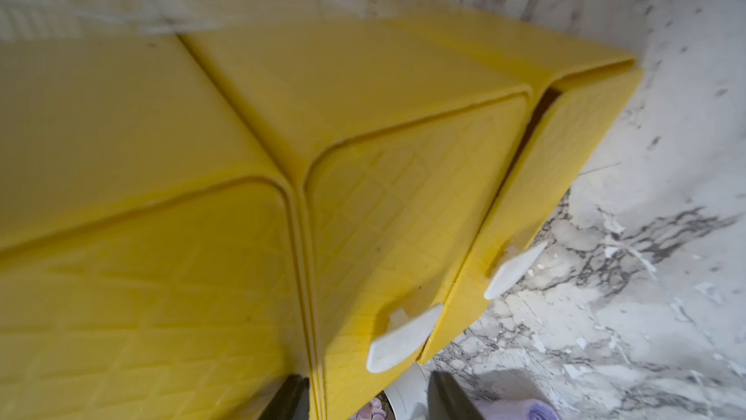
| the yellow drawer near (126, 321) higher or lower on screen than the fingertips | Higher |
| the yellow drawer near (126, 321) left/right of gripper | Left |
